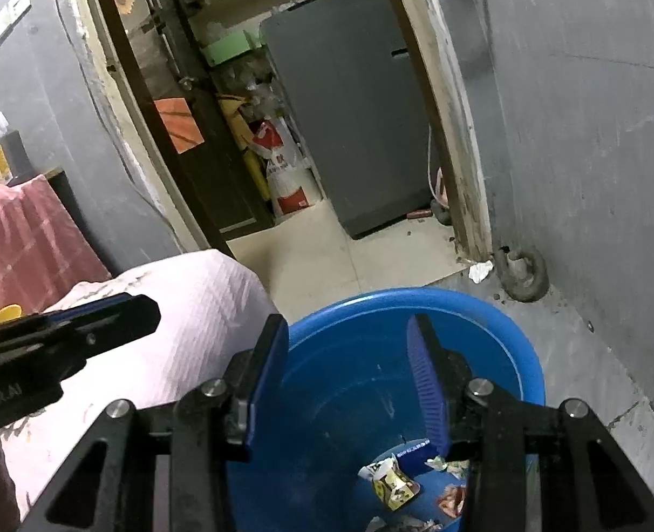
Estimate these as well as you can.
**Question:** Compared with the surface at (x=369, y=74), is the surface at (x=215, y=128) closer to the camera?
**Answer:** No

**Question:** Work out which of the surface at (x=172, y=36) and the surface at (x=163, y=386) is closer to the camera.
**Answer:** surface at (x=163, y=386)

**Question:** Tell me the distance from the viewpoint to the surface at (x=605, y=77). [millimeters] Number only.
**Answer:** 289

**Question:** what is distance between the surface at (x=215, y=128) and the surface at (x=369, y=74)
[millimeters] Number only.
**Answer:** 789

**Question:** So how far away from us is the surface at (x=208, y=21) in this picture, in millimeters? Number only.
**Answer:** 1445

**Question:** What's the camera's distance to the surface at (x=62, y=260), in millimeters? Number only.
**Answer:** 562

